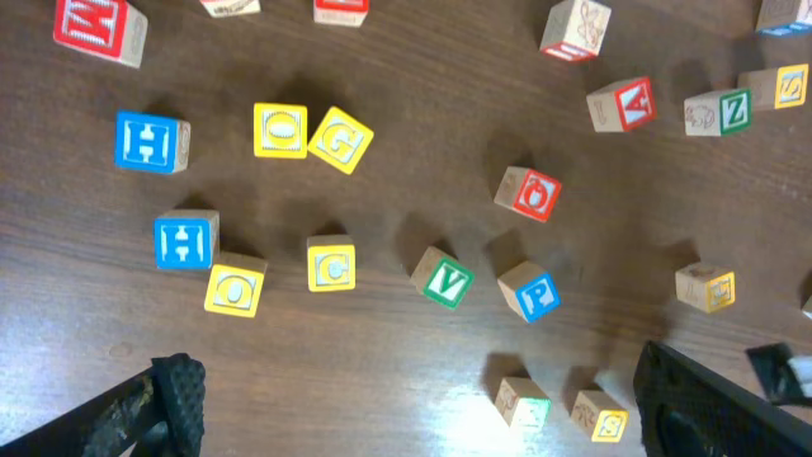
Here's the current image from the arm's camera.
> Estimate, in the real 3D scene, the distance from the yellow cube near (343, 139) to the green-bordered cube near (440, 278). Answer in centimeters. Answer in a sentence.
I get 11.5cm.
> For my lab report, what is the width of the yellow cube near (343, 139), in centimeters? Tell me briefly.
Roughly 3.0cm.
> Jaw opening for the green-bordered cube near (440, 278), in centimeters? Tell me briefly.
Maybe 3.9cm.
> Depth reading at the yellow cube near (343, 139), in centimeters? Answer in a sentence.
The yellow cube near (343, 139) sits about 25.1cm away.
